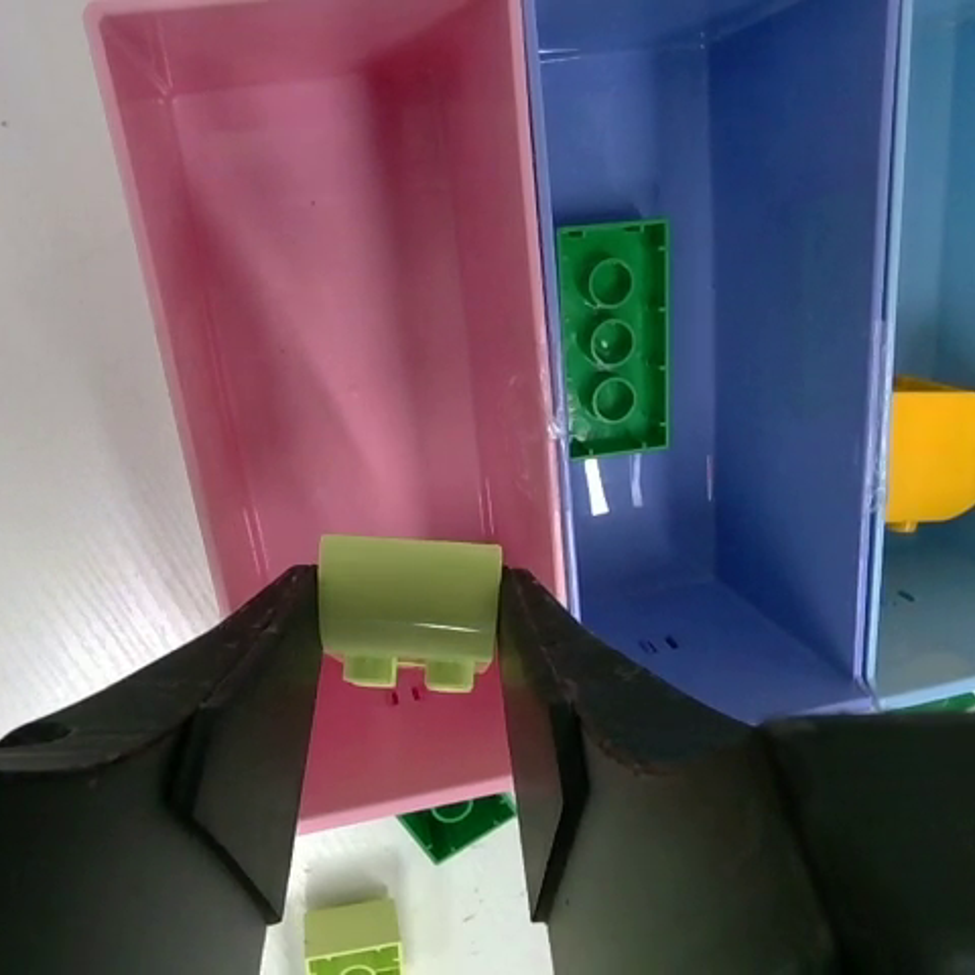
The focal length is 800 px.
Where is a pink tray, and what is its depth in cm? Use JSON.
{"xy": [330, 244], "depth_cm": 20.9}
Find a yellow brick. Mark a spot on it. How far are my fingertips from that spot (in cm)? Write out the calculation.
Where the fingertips would meet: pixel (405, 585), depth ≈ 14.9 cm
Yellow brick: pixel (945, 449), depth ≈ 22.2 cm
Forward = object depth - fingertip depth = 22.2 - 14.9 = 7.3 cm
Right of the fingertips ≈ 14.9 cm
Down from the fingertips ≈ -3.0 cm
Straight-line distance = sqrt(forward^2 + right^2 + down^2) = sqrt(7.3^2 + 14.9^2 + (-3.0)^2) = 16.9 cm
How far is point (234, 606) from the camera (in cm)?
16.9
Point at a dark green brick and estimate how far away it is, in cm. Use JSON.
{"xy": [614, 334], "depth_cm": 22.1}
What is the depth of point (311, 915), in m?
0.269
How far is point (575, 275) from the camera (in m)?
0.214
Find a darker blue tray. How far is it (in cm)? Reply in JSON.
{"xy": [754, 407], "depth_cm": 22.0}
